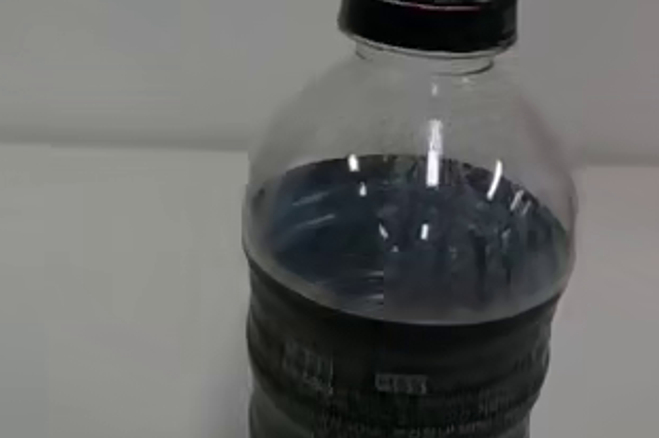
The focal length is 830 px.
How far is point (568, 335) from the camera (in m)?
0.361
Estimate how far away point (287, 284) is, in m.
0.155
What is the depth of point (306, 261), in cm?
15.2
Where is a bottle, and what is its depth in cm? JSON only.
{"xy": [407, 250], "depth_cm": 14.8}
